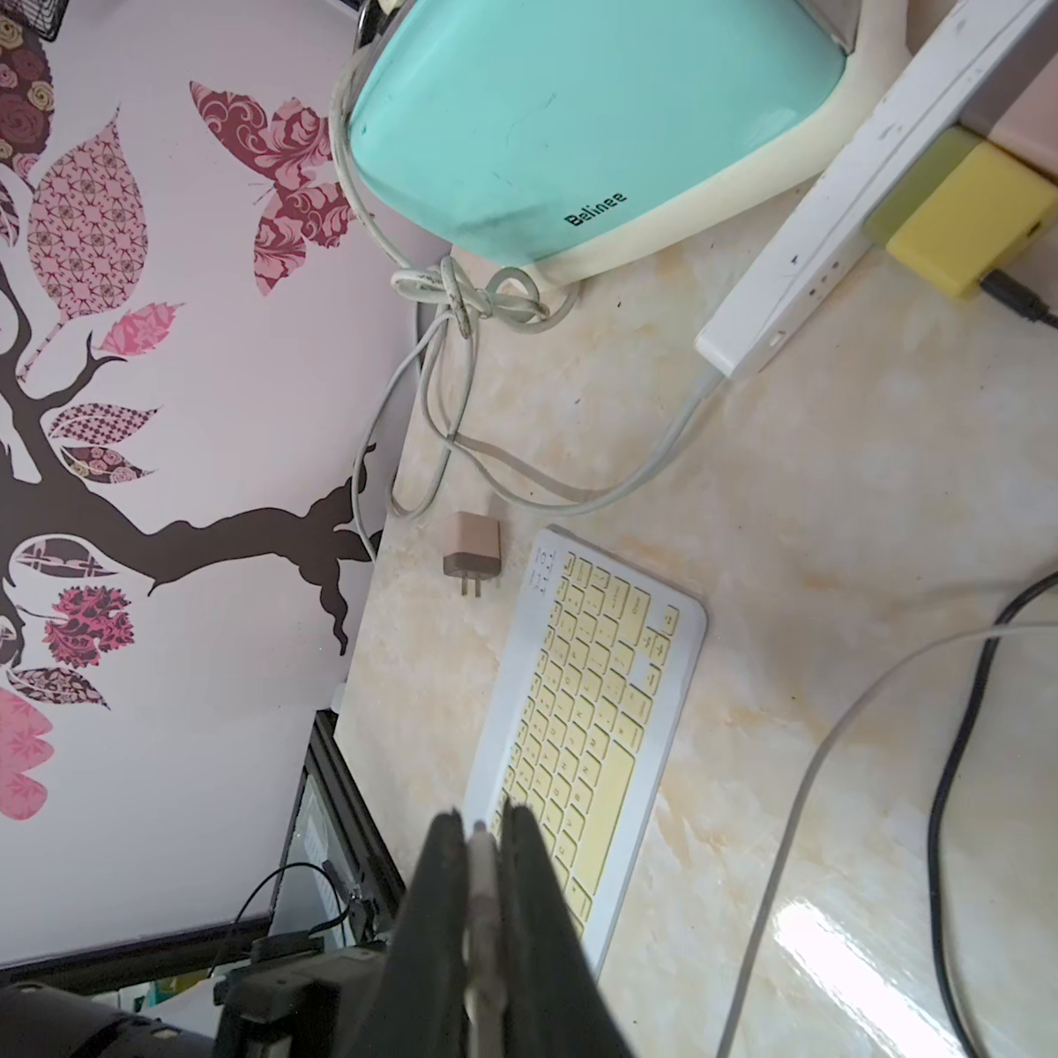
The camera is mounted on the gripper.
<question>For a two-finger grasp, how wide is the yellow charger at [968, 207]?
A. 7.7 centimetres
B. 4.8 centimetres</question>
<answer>B.</answer>
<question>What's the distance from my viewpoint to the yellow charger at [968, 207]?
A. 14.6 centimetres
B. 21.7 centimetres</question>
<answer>B.</answer>
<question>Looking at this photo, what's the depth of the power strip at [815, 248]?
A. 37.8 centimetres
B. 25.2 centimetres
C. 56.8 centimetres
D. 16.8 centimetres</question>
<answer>B.</answer>
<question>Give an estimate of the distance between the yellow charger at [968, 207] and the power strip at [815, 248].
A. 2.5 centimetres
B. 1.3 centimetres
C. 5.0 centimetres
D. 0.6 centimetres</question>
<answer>C.</answer>
